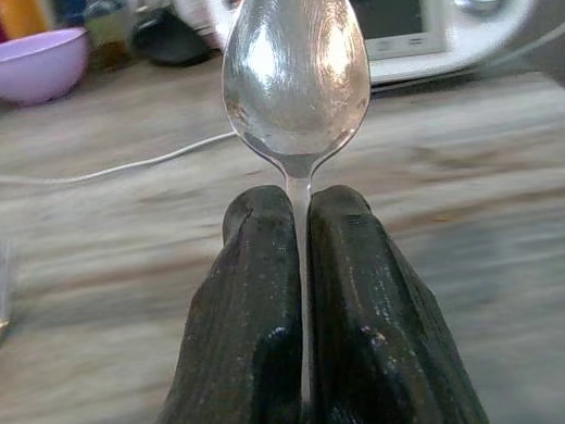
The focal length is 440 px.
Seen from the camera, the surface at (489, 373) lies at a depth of 150 mm.
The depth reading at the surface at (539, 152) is 259 mm.
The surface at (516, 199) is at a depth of 226 mm.
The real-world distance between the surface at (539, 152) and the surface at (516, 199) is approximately 54 mm.
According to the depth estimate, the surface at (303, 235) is 105 mm from the camera.
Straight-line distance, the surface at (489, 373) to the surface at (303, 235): 93 mm.
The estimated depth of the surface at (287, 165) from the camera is 113 mm.
